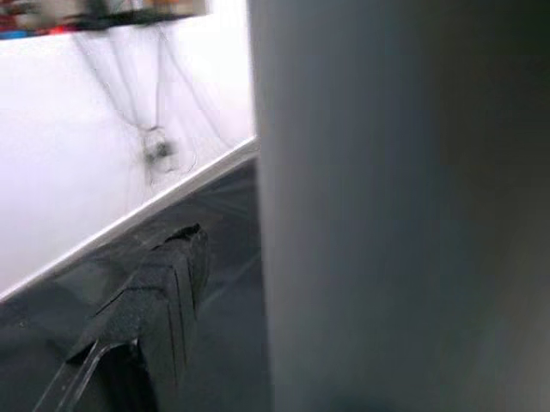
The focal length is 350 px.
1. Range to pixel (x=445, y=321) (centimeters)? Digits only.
4.5
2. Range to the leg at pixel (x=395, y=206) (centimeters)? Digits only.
4.2
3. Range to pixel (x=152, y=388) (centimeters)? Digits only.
6.4
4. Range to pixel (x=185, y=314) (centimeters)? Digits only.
7.8
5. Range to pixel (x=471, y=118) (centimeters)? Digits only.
3.7
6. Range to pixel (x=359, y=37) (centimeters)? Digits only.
3.9
